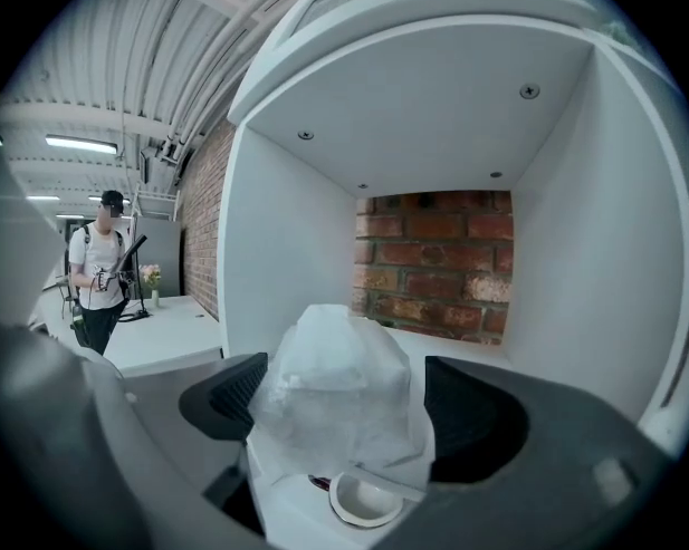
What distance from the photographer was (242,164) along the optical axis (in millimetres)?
119

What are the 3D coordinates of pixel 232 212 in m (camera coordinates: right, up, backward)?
(-0.093, 0.052, -0.121)

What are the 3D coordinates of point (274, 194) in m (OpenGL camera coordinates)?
(-0.071, 0.081, -0.153)

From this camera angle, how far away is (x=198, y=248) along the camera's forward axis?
1.092 meters

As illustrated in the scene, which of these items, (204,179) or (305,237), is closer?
(305,237)

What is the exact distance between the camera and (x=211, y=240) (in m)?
0.910

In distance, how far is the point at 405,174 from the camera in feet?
0.639

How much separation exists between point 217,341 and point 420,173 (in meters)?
0.923

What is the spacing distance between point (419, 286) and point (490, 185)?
220mm

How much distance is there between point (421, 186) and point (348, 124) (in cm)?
15.1

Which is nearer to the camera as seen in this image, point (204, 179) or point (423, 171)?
point (423, 171)

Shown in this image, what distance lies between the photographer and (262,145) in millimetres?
130

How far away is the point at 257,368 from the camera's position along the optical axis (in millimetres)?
70

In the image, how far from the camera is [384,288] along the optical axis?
0.366 meters

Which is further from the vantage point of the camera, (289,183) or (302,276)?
(302,276)

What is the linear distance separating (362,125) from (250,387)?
19.9 cm

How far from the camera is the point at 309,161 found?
0.178m

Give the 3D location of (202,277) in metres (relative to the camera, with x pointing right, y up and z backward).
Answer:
(-1.048, -0.016, -1.035)

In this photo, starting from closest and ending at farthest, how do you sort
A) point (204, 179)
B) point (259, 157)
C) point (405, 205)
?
point (259, 157)
point (405, 205)
point (204, 179)

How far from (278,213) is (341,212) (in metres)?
0.122

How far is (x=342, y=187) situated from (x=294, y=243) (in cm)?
13.5

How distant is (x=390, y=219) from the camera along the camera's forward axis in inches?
13.88

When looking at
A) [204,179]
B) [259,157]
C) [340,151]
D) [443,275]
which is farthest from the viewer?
[204,179]
